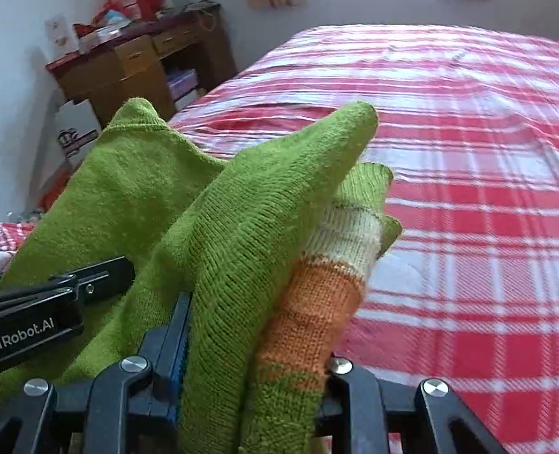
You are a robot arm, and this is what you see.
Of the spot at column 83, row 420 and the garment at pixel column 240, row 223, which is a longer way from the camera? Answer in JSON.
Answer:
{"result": "garment at pixel column 240, row 223"}
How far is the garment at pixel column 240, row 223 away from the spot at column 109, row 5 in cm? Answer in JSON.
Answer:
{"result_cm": 240.9}
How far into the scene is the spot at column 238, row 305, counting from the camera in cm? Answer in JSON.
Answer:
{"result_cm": 8.2}
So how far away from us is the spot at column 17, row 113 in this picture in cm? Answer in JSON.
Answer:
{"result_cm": 129.6}
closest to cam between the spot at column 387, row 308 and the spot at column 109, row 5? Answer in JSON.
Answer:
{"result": "spot at column 387, row 308"}
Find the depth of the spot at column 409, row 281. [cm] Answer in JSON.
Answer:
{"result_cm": 21.6}
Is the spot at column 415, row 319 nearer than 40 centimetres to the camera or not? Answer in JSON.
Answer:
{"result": true}
